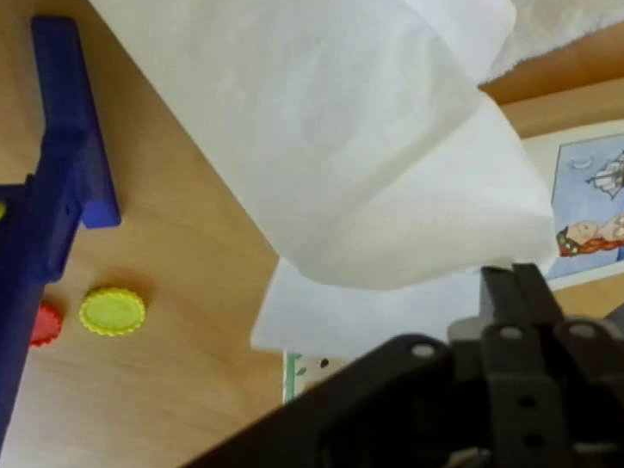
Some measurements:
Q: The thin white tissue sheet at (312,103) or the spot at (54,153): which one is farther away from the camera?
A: The spot at (54,153) sits farther back.
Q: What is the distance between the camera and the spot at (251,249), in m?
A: Estimated at 0.350 m.
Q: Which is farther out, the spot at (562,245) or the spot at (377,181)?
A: The spot at (562,245) is further away.
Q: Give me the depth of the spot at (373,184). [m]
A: Somewhere near 0.166 m.
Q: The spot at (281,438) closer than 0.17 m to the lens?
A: Yes.
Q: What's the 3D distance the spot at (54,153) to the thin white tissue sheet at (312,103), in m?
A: Close to 0.126 m.
